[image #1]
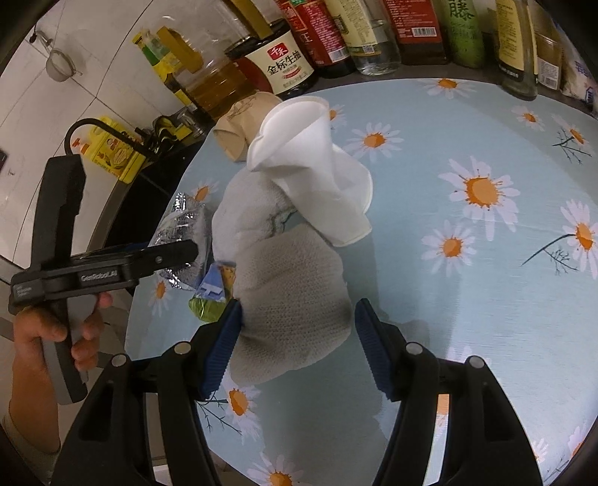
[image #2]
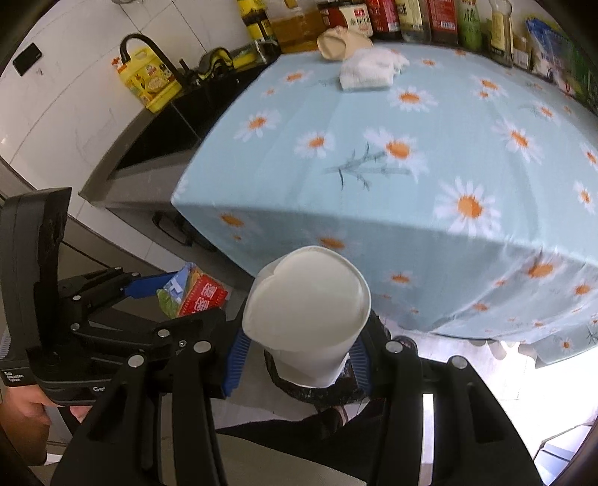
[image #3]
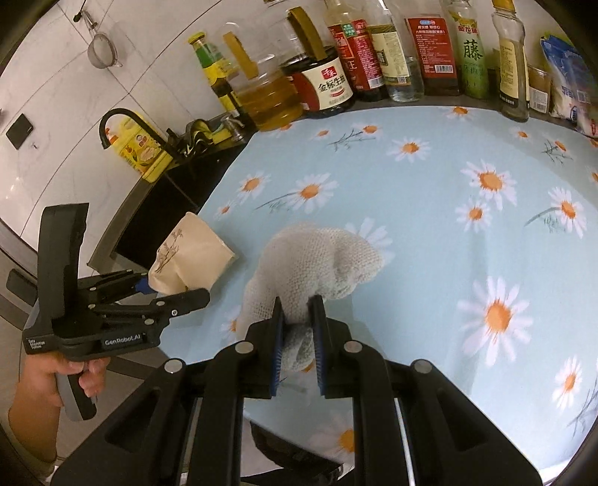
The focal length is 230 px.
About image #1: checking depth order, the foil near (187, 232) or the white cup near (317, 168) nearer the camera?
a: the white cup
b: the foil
a: the white cup
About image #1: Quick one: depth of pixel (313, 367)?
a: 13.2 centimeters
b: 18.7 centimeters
a: 13.2 centimeters
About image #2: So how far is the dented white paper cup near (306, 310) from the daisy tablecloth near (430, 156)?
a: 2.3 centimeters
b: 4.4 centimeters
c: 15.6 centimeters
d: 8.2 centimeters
c: 15.6 centimeters
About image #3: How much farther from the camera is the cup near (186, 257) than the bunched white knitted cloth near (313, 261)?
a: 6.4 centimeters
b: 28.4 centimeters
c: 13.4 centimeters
a: 6.4 centimeters
